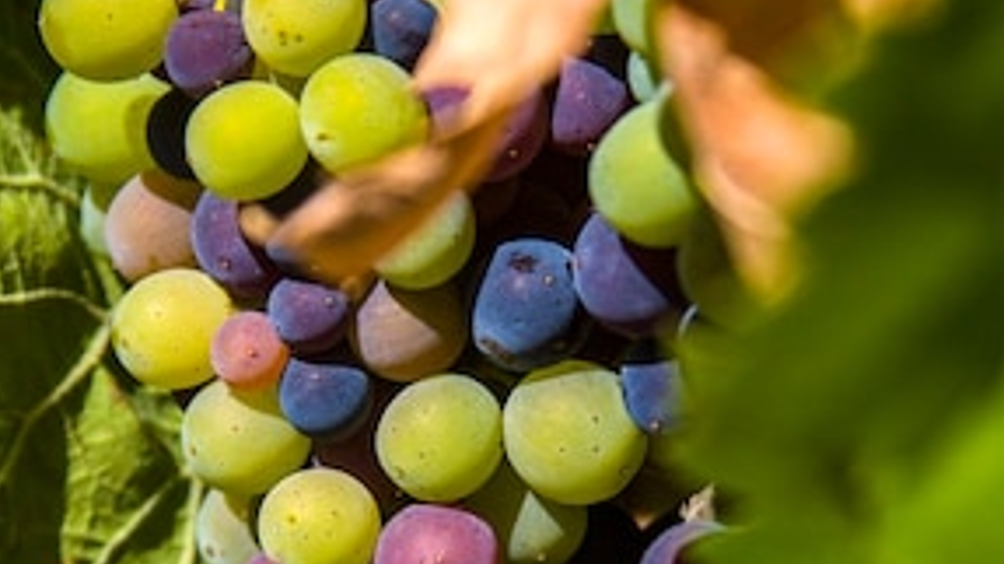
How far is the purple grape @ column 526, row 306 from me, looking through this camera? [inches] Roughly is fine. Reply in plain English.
Roughly 18 inches.

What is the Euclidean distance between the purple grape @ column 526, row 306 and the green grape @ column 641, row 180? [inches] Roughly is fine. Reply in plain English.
Straight line: 1 inch.

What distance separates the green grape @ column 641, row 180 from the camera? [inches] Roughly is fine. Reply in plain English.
It's roughly 17 inches from the lens.

